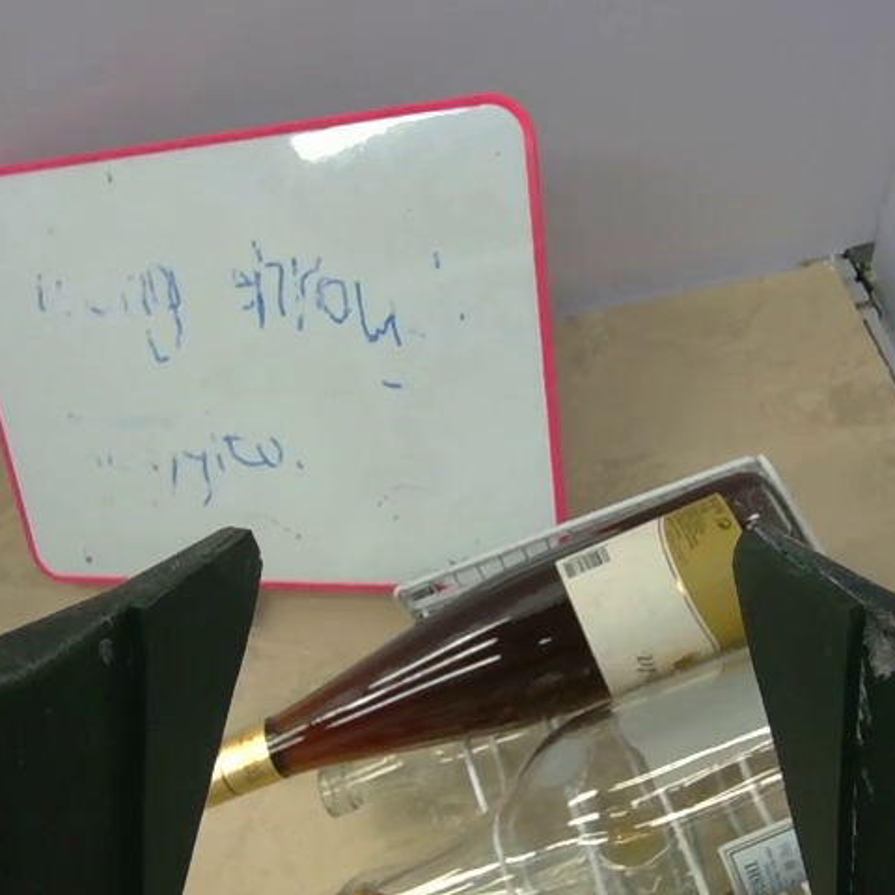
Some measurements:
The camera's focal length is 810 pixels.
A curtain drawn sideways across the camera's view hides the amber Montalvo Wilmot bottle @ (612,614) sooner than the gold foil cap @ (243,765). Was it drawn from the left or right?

Right

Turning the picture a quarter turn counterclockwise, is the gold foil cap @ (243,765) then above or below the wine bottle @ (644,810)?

Below

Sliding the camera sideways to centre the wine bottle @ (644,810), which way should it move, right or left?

Right

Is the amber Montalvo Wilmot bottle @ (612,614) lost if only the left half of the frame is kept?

Yes

